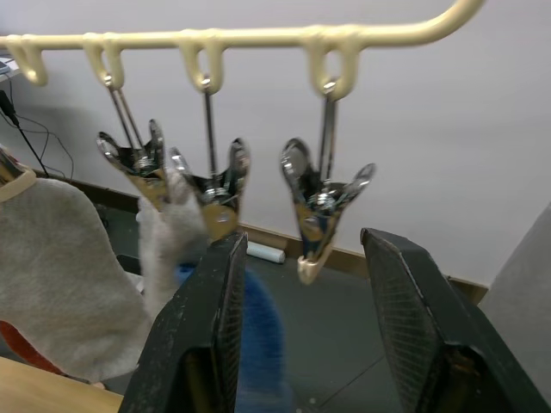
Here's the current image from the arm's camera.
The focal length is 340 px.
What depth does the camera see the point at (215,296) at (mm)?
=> 69 mm
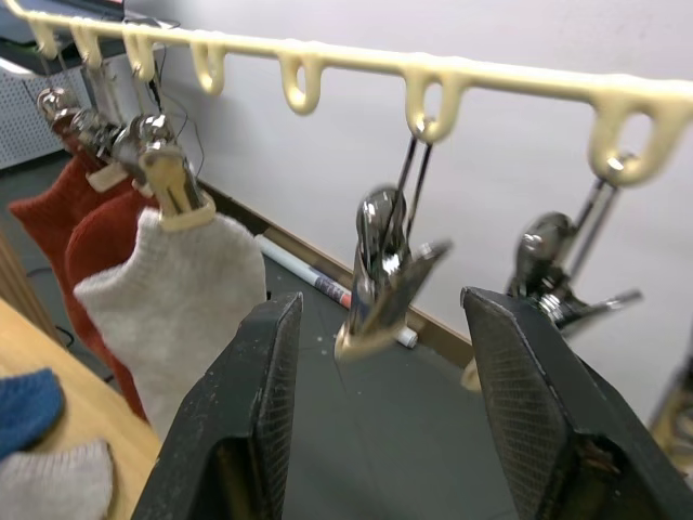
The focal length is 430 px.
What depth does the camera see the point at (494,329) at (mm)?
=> 86 mm
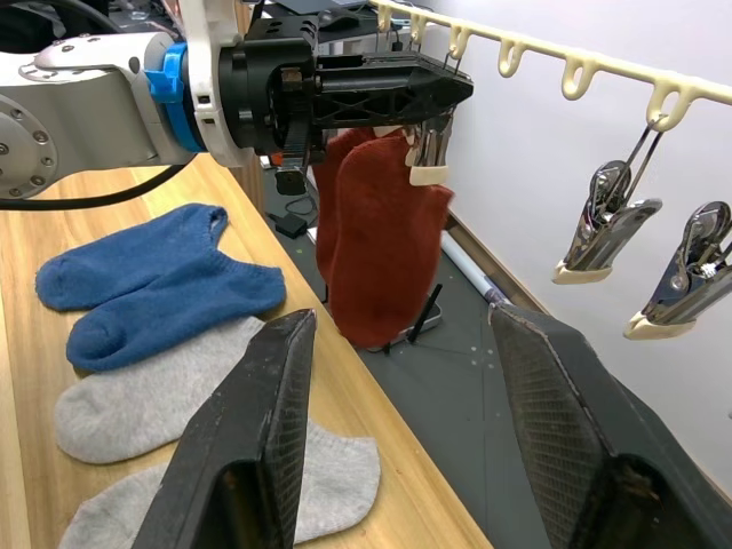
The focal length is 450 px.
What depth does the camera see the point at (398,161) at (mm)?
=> 293 mm
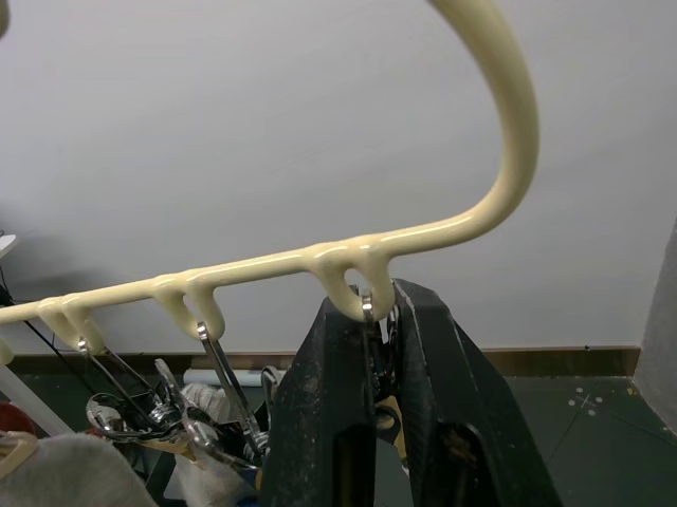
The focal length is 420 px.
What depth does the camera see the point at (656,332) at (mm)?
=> 837 mm
